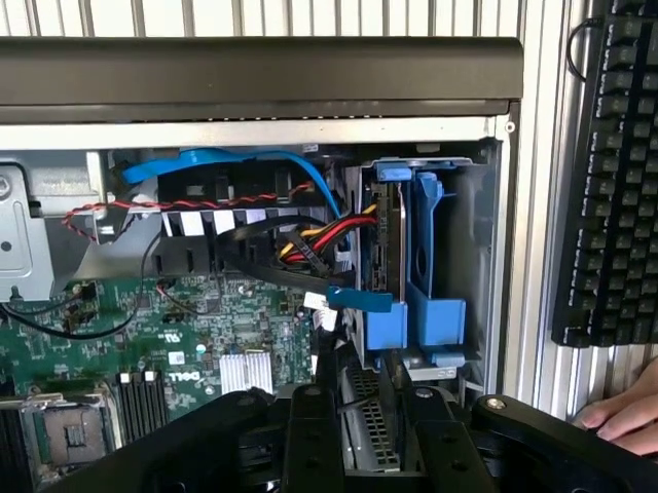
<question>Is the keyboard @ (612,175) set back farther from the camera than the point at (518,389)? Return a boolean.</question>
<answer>false</answer>
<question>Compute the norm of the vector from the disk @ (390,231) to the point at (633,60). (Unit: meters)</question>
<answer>Around 0.275 m.</answer>
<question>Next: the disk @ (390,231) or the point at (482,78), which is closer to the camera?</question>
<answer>I'd say the point at (482,78).</answer>
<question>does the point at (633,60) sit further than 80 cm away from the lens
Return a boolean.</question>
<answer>false</answer>
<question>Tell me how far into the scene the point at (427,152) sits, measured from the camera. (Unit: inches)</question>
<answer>Somewhere near 8.2 in.</answer>
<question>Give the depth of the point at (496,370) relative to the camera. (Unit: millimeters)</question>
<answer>Roughly 215 mm from the viewpoint.</answer>
